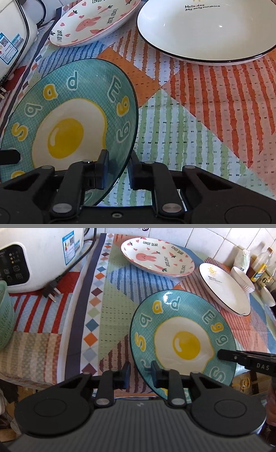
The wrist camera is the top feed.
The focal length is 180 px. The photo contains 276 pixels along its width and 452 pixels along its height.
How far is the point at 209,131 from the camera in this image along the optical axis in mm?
161

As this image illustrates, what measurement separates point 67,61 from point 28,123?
0.421ft

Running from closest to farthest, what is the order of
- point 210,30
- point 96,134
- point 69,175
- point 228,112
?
1. point 69,175
2. point 228,112
3. point 96,134
4. point 210,30

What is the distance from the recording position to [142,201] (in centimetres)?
15.0

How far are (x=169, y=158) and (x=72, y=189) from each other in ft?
0.357

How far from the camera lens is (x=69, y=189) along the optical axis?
6.7 centimetres

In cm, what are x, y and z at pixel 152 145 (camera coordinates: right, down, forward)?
(1.4, 3.1, 17.3)

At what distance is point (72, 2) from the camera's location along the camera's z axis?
0.432m

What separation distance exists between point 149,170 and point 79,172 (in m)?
0.038

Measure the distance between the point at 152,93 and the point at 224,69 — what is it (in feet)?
0.283

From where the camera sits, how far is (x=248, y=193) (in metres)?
0.062

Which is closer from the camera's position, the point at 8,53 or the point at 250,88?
the point at 250,88

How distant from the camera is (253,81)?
0.168m

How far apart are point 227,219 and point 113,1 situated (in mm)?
414

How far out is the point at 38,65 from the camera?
327 mm

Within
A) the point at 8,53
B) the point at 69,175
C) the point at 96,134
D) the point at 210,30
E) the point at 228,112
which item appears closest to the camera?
the point at 69,175

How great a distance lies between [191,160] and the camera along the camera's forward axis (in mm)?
153

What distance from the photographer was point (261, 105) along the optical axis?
0.502ft

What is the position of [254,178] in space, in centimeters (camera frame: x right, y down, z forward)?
(9.9, 5.4, 12.6)

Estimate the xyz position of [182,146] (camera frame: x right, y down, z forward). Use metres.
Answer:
(0.040, 0.031, 0.162)

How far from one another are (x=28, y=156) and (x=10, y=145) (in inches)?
1.30

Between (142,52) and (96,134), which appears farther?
(142,52)

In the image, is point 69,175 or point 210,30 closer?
point 69,175
